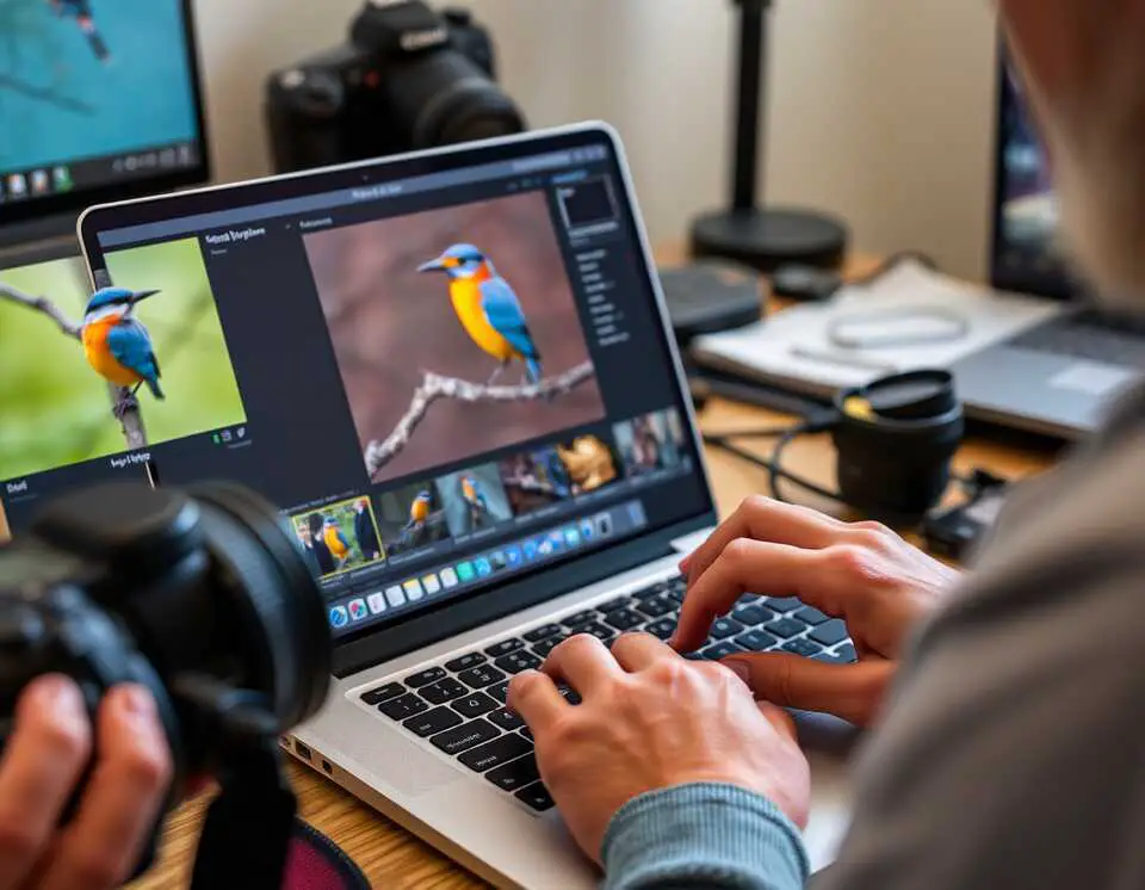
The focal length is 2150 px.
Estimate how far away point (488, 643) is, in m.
1.067
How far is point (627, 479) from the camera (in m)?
1.167
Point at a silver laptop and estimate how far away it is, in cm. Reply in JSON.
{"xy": [450, 452], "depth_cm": 110.8}
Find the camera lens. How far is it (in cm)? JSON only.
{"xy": [450, 102], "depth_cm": 139.4}
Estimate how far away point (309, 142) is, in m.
1.403
